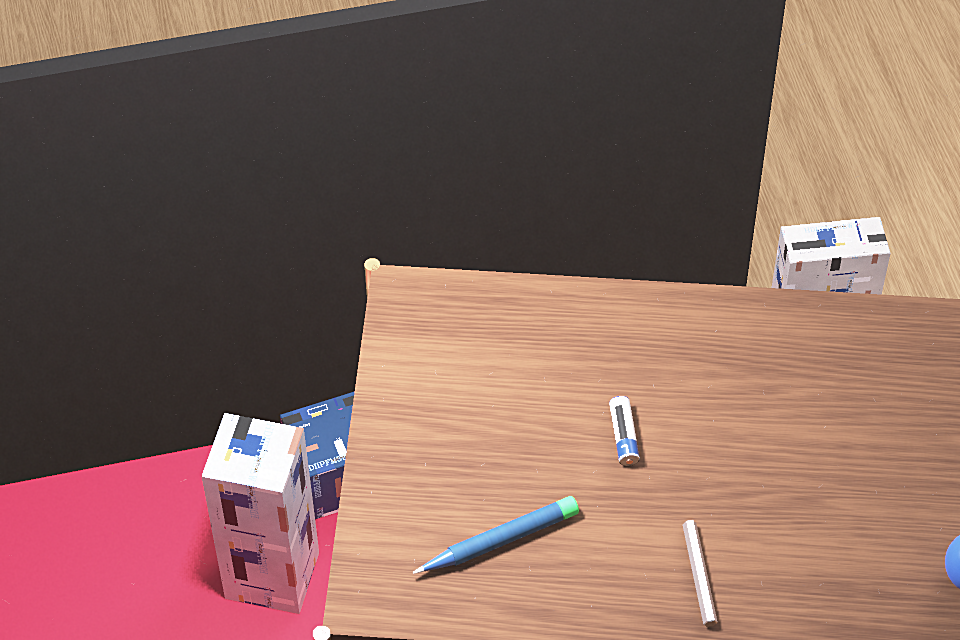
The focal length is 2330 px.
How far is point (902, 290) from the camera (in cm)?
324.2
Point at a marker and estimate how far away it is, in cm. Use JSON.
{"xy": [503, 534], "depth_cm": 156.4}
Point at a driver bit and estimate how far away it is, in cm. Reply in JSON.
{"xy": [699, 573], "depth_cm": 155.0}
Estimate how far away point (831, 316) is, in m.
1.69
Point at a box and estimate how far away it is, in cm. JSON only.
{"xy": [261, 512], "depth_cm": 185.6}
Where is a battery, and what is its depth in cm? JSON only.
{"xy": [624, 431], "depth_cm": 161.0}
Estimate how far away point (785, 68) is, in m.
3.49
